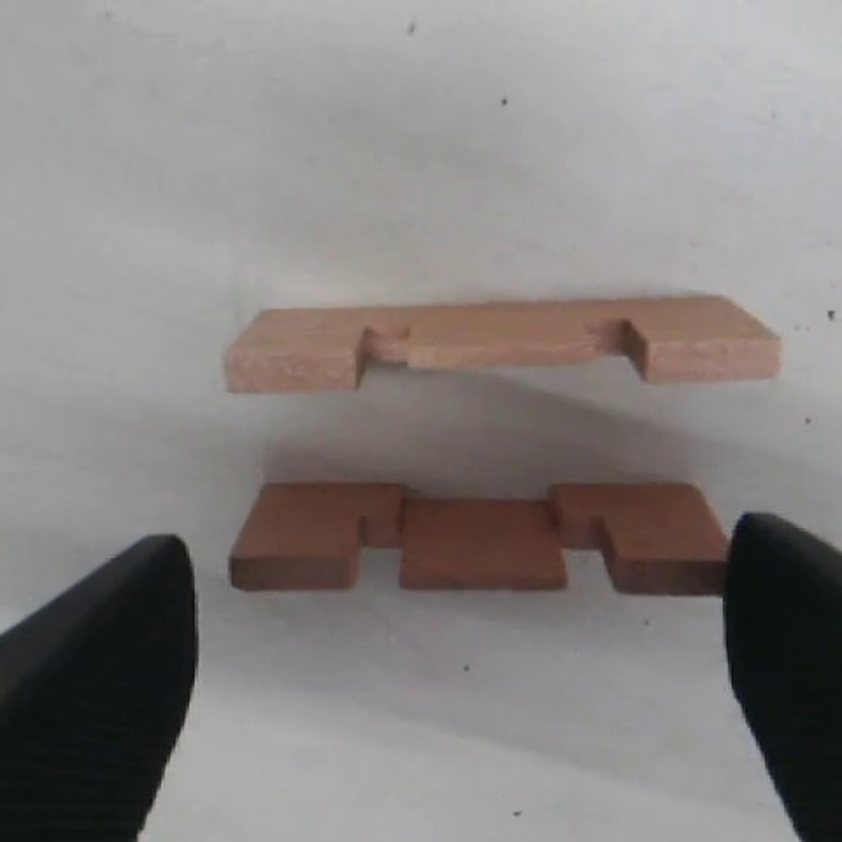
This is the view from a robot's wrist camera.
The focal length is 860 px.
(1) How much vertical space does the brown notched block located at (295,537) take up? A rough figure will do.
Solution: Roughly 1 inch.
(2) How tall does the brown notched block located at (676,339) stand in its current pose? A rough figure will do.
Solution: Roughly 1 inch.
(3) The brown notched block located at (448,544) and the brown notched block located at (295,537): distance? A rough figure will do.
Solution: Roughly 1 inch.
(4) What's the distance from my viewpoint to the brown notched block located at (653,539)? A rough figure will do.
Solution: Roughly 5 inches.
